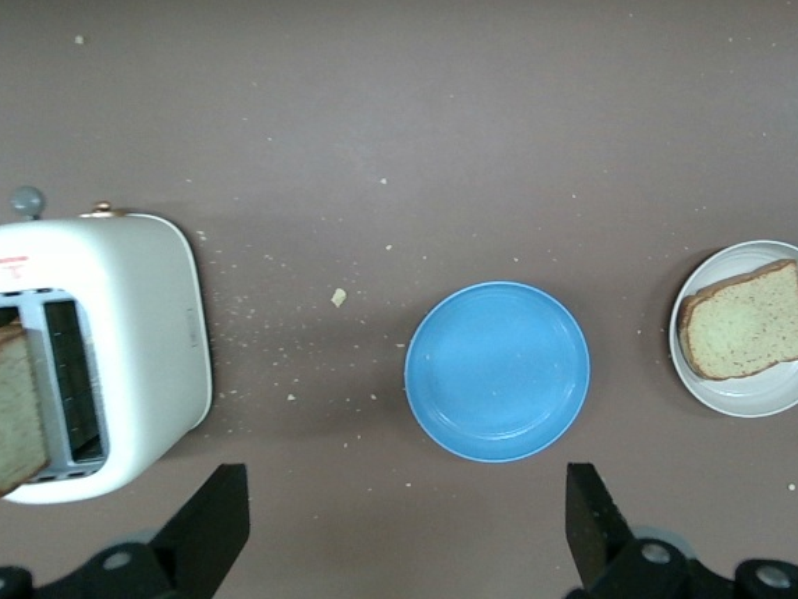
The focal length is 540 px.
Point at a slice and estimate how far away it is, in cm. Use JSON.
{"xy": [742, 323], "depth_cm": 58.9}
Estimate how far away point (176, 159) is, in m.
0.548
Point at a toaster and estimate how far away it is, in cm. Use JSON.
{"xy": [99, 284], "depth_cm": 40.5}
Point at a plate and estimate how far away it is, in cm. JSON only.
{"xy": [499, 358], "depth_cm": 58.9}
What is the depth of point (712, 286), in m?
0.591
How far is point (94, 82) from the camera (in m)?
0.534
